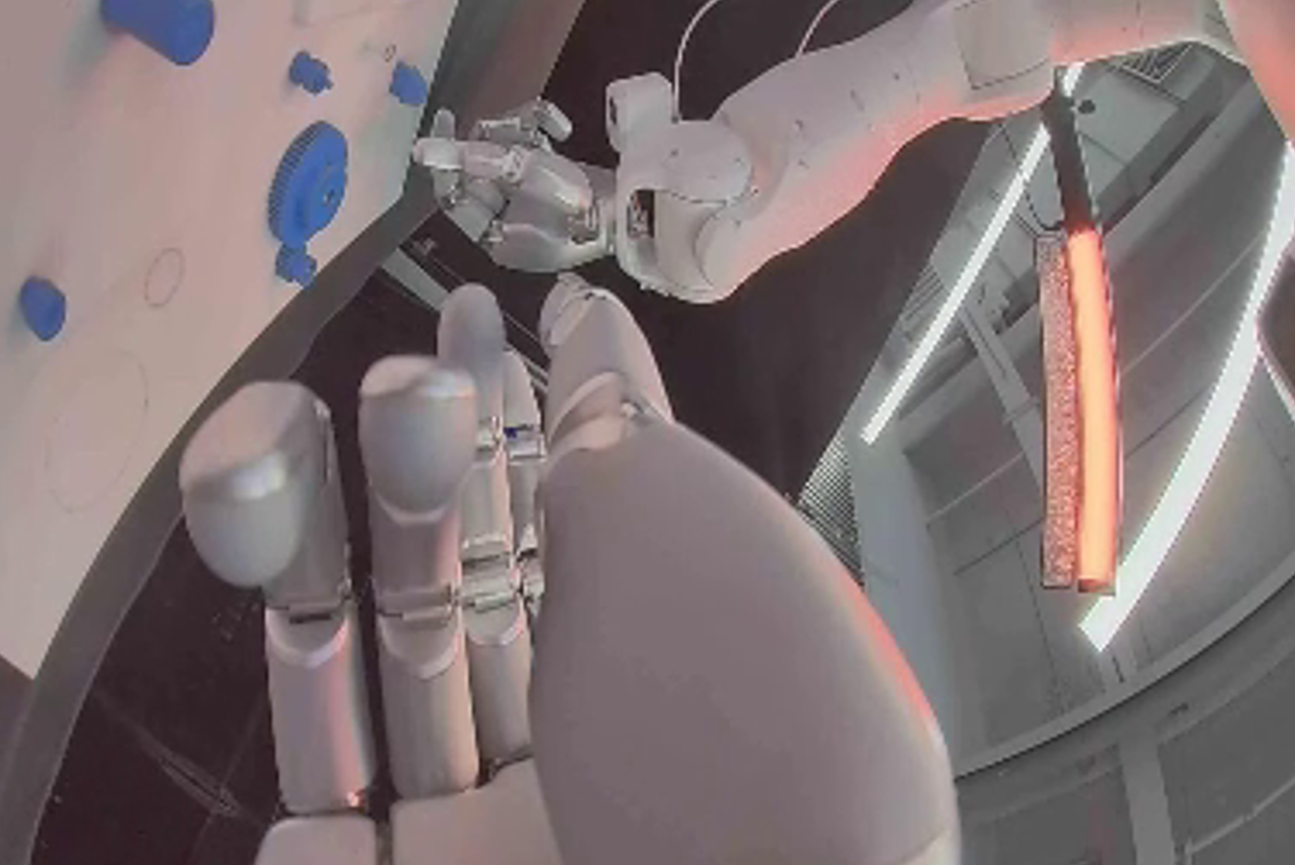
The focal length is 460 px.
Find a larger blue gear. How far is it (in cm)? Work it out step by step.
Position in the image: (311, 177)
Opposite edges: (288, 246), (328, 125)
Size in the image = sqrt((328 - 288)^2 + (246 - 125)^2) = 127 px
True size ≈ 6.1 cm
Distance from the camera = focal length * true size / size in the image = 460 * 6.1 / 127 = 22.1 cm
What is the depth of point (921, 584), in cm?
240.8
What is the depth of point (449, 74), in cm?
33.3
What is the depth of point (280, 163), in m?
0.189
